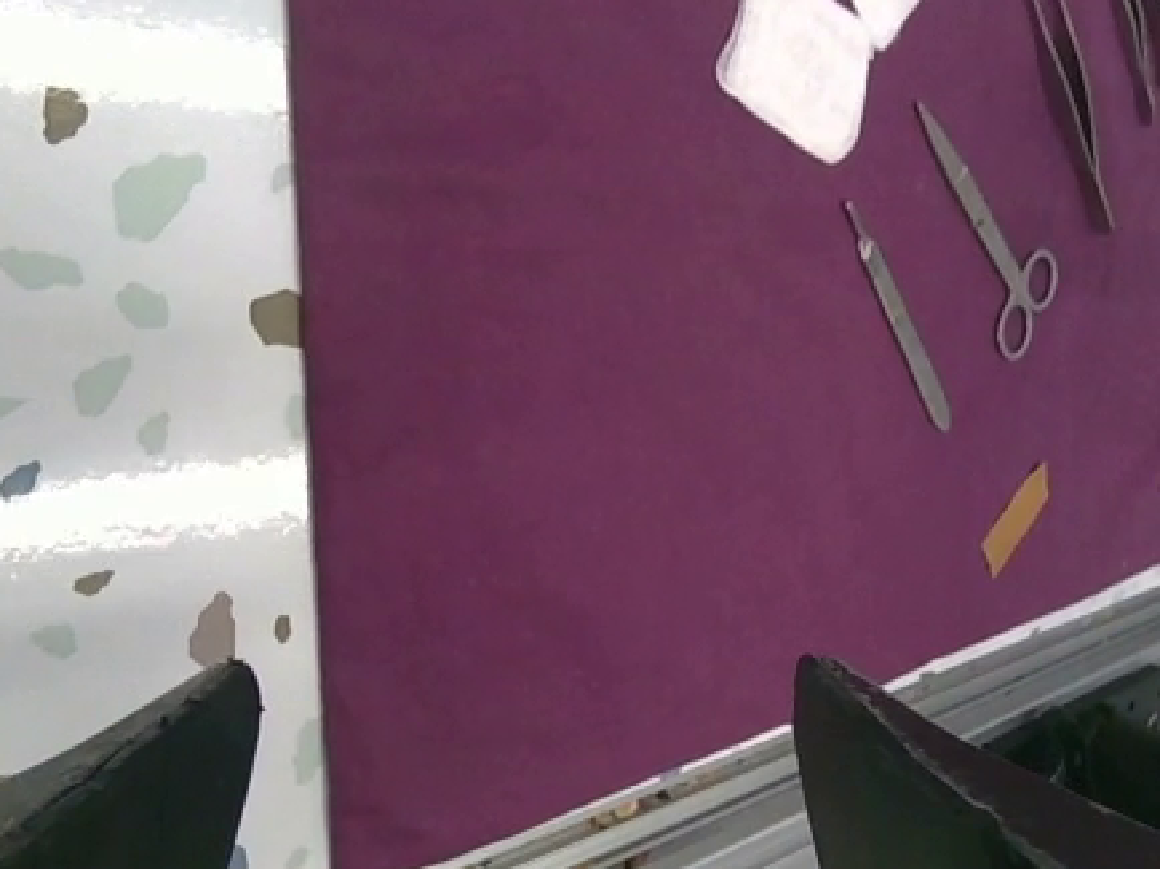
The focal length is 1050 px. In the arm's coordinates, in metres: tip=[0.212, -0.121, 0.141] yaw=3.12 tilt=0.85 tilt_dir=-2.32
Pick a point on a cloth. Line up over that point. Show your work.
Cloth: pixel (795, 60)
Where the gripper would land: (208, 487)
Offset right in the picture ≈ 0.199 m
Offset up in the picture ≈ 0.115 m
Picture right, in the arm's axes = (cos(yaw), sin(yaw)) = (cos(3.12), sin(3.12)) = (-1.000, 0.022)
Picture up, in the arm's axes = (-sin(yaw), cos(yaw)) = (-0.022, -1.000)
Move = offset right × picture right + offset up × picture up = 0.199 × (-1.000, 0.022) + 0.115 × (-0.022, -1.000) = (-0.202, -0.111) m
Target = tip + move = (0.212, -0.121) + (-0.202, -0.111) = (0.010, -0.232) m
Distance to move = √((-0.202)² + (-0.111)²) = 0.230 m
Lined up before the move (within 0.02 m)? 0.230 ≥ 0.02, so no
